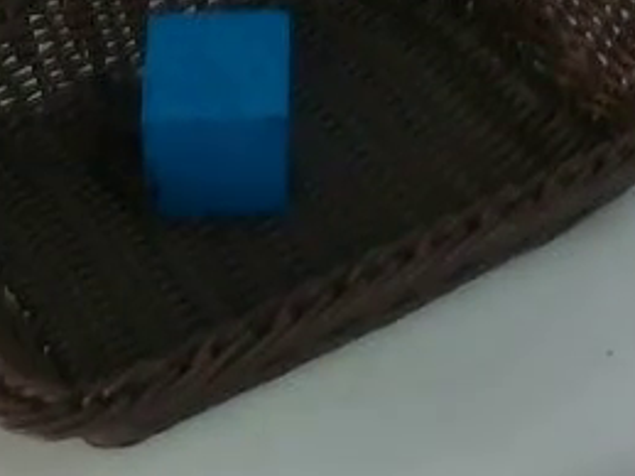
**Question:** Can I get the width of the blue cube? (in inches)
**Answer:** approx. 1.9 inches

**Question:** how long is the blue cube actually, not in the image
(in inches)
**Answer:** approx. 2.7 inches

